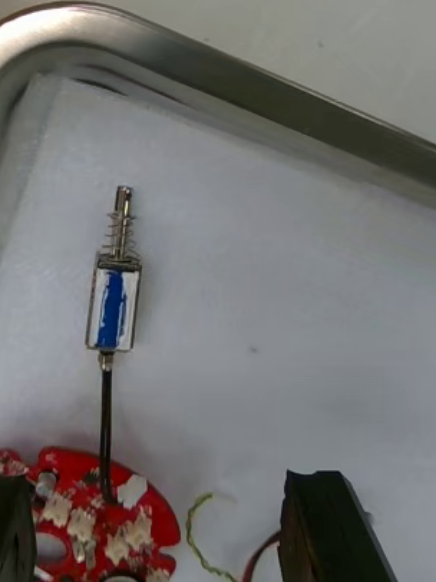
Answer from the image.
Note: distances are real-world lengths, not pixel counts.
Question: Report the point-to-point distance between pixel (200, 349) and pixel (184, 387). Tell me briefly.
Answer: Best guess: 1.7 centimeters.

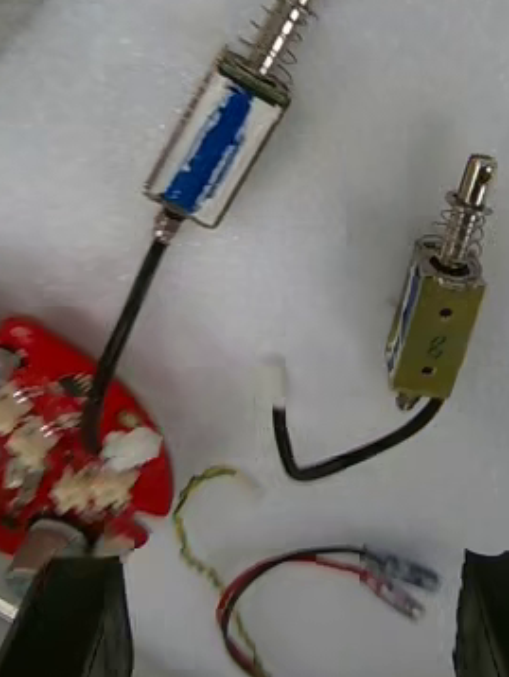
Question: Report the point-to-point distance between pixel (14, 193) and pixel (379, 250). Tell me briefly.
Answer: Best guess: 7.9 centimeters.

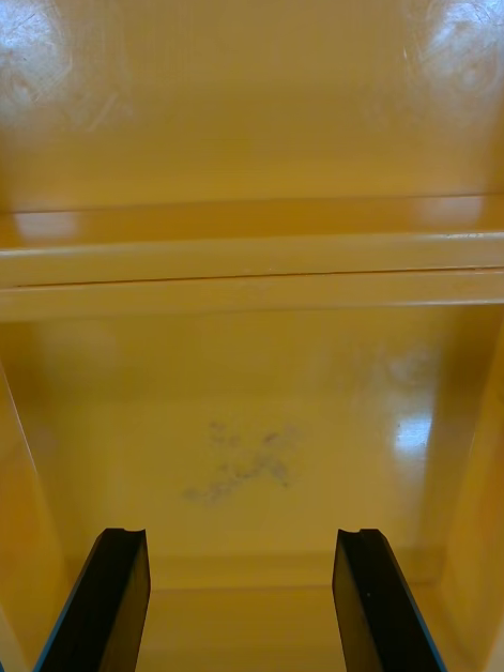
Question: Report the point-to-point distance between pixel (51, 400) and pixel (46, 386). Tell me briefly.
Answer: Best guess: 1.0 centimeters.

